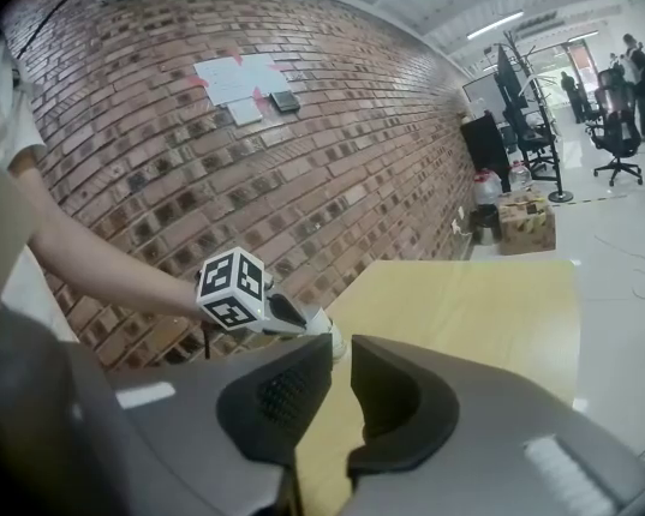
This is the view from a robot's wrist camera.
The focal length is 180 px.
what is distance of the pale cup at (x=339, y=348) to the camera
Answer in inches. Approx. 14.5 inches
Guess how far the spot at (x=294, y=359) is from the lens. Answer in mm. Approx. 81 millimetres
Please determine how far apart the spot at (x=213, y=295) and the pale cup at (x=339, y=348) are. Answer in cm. Approx. 27.8 centimetres
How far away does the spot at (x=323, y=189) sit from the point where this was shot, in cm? Approx. 59.9 centimetres
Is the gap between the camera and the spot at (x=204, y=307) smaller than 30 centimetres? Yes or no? Yes
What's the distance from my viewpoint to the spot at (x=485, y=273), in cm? Approx. 31.6 centimetres
